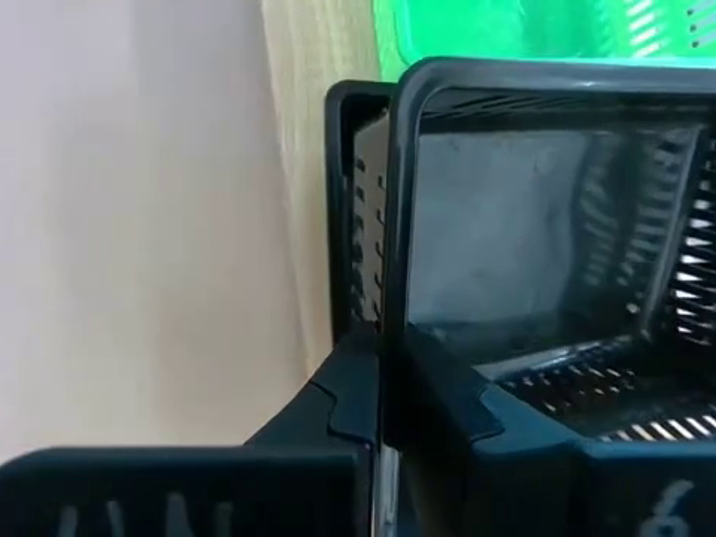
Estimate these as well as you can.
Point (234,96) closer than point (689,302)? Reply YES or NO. NO
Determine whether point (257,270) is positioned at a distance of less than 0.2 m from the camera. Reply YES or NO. NO
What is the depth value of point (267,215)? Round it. The camera is 0.24 m from point (267,215).
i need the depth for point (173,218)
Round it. Roughly 0.23 m.
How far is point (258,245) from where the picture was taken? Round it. I'd say 0.24 m.
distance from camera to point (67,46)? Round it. The depth is 0.23 m.
